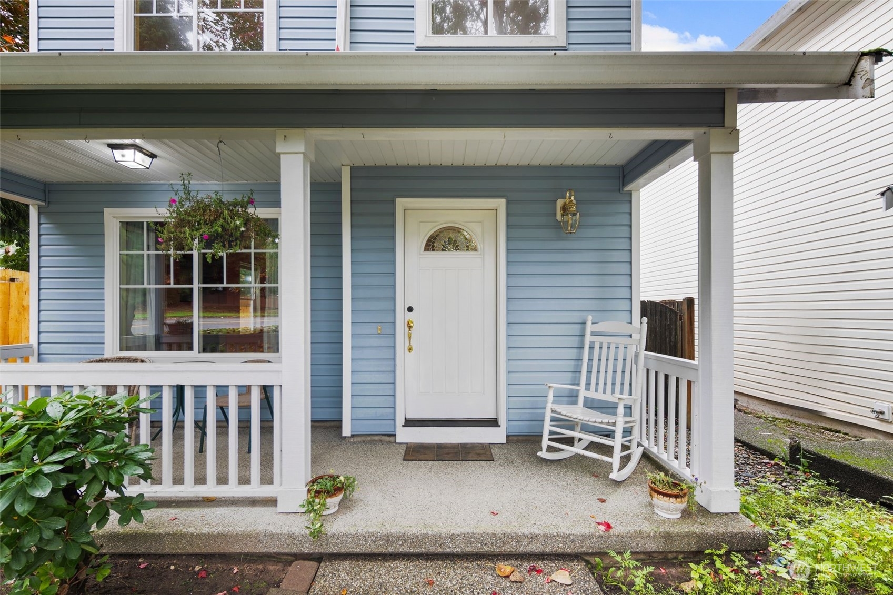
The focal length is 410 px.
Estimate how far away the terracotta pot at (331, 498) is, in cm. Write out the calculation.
Edges: (315, 476), (336, 511)
Real size ≈ 21.5 cm
Size in pixels = √((336 − 315)² + (511 − 476)²) = 41 px
Depth = focal length × real size / size in pixels = 410 × 21.5 / 41 = 215.0 cm
